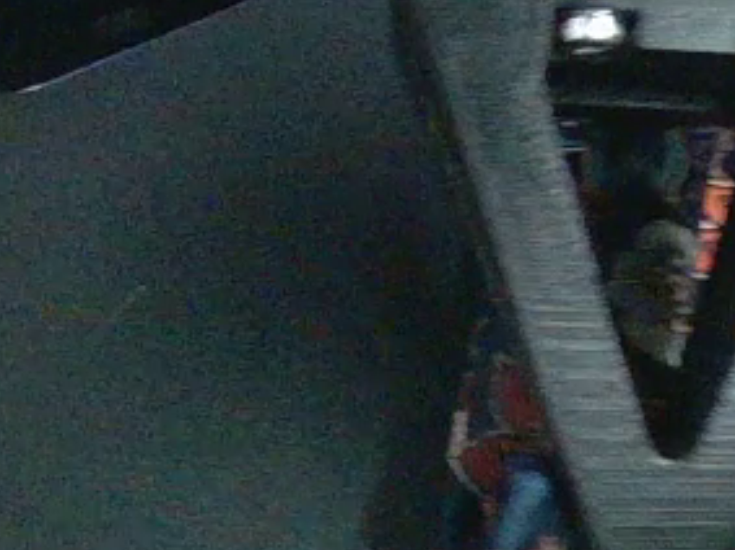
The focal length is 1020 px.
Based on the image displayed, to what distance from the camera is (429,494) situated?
14.9 cm

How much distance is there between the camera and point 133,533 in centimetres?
14.9

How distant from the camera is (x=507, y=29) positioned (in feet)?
0.330

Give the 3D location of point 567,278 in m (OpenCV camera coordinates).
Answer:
(0.022, 0.000, 0.109)

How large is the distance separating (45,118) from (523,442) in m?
0.107

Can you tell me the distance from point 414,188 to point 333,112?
0.022 meters

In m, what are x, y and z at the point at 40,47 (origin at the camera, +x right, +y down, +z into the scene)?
(-0.039, -0.028, 0.133)

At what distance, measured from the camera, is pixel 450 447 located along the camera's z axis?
0.499 ft

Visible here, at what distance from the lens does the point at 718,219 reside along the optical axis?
14.5 cm

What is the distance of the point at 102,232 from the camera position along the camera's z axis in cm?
17.5

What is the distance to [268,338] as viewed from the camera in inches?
6.45

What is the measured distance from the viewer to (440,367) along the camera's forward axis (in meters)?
0.159

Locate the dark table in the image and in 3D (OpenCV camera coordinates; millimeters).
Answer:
(99, 403), at (-39, 19, 159)

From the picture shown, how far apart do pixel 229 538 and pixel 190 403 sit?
0.022 metres

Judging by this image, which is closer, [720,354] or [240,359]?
[720,354]

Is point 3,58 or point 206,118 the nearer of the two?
point 3,58

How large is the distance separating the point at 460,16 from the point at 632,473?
0.054 meters

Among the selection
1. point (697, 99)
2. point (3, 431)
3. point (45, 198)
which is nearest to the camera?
point (697, 99)
